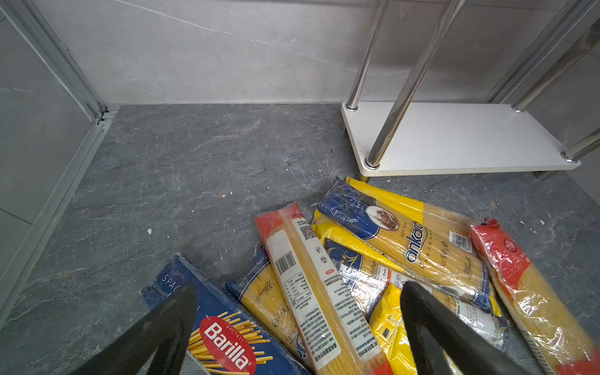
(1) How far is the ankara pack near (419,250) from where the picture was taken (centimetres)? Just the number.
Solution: 32.1
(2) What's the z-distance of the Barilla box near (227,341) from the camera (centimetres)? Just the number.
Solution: 24.9
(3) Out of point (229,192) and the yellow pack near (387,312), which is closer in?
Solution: yellow pack near (387,312)
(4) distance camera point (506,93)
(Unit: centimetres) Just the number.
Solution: 68.0
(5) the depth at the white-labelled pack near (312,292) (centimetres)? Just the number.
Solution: 26.9
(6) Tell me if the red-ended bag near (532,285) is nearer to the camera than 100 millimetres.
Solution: No.
